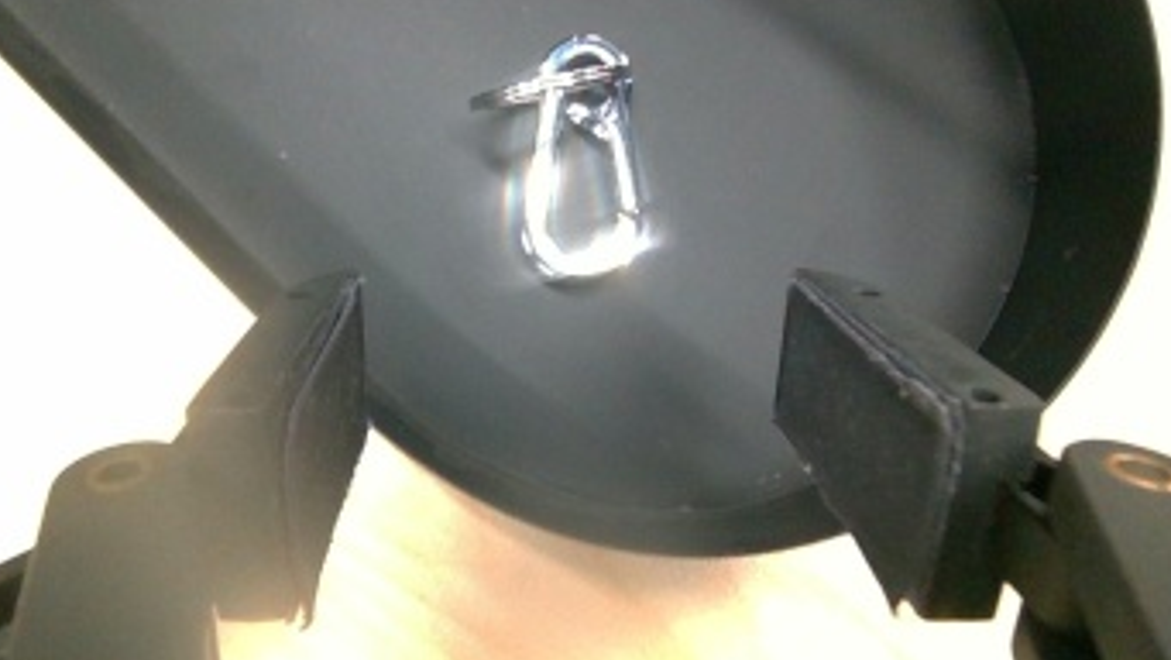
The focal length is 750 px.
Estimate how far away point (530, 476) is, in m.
0.145
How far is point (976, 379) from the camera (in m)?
0.071
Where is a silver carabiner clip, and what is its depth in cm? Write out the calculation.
Location: (575, 91)
Opposite edges: (543, 67), (618, 266)
Size in pixels = sqrt((618 - 543)**2 + (266 - 67)**2) = 213 px
True size ~ 4.4 cm
Distance from the camera = focal length * true size / size in pixels = 750 * 4.4 / 213 = 15.5 cm
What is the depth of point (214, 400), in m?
0.070
